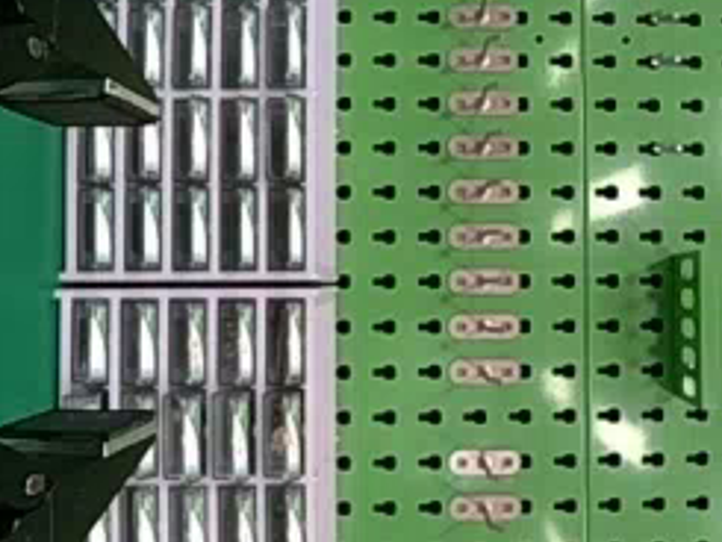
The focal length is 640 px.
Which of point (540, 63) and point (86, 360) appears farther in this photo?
point (540, 63)

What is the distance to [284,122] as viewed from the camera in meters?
0.557

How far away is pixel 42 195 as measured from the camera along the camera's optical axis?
55.2 cm

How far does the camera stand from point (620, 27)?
67.7cm

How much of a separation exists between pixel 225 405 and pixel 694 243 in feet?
1.681

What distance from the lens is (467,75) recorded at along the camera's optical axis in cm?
69.2

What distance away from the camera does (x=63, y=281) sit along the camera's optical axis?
57.2 centimetres

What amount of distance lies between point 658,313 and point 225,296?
0.451m

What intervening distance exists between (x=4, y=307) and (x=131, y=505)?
7.56 inches

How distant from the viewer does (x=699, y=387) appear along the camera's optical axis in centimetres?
59.4

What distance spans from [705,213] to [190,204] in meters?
0.533

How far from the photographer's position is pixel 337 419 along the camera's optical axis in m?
0.698

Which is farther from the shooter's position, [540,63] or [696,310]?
[540,63]

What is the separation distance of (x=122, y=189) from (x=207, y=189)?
0.239 ft

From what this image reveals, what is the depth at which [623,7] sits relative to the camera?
2.222ft

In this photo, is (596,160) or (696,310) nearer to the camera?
(696,310)

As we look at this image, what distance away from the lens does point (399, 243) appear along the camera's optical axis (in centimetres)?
69.4

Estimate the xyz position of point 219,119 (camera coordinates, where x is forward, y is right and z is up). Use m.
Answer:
(0.561, -0.119, 0.131)

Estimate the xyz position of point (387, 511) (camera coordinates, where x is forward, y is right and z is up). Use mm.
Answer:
(695, 30, -262)

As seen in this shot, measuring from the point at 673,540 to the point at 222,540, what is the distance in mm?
470

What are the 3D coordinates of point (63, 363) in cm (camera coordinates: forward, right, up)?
(56.3, -24.8, -7.8)
